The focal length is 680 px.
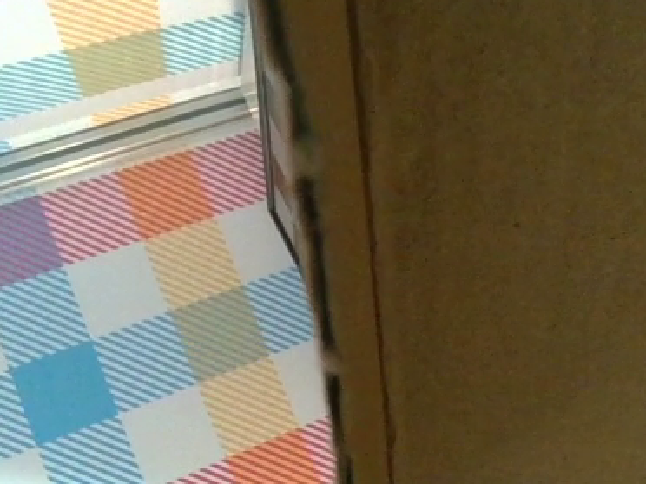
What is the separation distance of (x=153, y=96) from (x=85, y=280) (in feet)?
0.705

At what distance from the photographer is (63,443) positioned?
0.713 m

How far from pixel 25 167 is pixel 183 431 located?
0.333 m

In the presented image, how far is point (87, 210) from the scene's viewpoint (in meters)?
0.788

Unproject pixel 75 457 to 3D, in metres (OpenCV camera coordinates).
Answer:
(-0.260, 0.226, 0.711)

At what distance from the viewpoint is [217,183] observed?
2.691ft

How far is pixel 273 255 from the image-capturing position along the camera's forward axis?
2.640 feet

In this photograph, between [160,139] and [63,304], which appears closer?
[63,304]

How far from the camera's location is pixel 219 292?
0.783m

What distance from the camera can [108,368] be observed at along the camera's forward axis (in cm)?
74.2

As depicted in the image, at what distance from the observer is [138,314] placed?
76.3cm

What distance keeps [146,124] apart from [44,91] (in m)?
0.135

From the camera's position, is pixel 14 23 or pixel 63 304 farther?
pixel 63 304

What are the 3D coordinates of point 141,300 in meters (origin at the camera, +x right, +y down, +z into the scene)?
(-0.201, 0.067, 0.768)

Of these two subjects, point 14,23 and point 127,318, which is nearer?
point 14,23

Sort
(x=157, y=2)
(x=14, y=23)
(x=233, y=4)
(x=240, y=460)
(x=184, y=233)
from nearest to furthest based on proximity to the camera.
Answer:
1. (x=14, y=23)
2. (x=157, y=2)
3. (x=233, y=4)
4. (x=240, y=460)
5. (x=184, y=233)

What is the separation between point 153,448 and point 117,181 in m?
0.305

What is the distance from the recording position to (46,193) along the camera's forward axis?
0.786 metres

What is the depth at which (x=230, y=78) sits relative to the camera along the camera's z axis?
0.796 meters

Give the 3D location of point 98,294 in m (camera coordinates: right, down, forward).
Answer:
(-0.247, 0.058, 0.763)

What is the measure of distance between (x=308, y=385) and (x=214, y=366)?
0.107 meters

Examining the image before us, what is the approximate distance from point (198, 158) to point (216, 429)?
31.5 cm

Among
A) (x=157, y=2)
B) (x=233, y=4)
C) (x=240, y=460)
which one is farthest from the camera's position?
(x=240, y=460)
